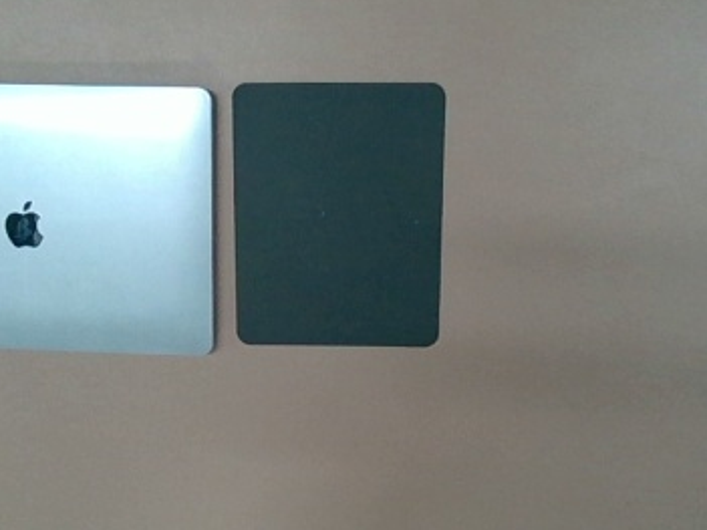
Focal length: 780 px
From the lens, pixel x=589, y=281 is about 629 millimeters away.
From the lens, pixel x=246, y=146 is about 608 millimeters away.
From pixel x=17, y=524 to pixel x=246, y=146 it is 385 millimeters.
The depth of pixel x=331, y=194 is 614 millimeters.
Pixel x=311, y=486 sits 657 millimeters from the camera.
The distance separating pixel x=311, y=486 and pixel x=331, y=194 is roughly 248 millimeters.
